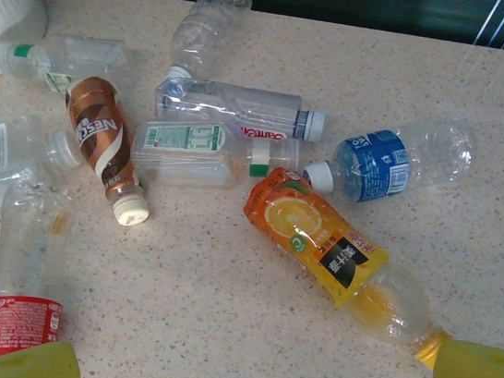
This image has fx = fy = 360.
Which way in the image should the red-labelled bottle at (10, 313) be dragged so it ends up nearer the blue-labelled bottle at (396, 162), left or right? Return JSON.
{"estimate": "right"}
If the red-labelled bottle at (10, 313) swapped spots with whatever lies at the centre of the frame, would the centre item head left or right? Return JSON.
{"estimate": "left"}
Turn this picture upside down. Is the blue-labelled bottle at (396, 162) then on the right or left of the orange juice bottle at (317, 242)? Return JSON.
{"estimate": "left"}
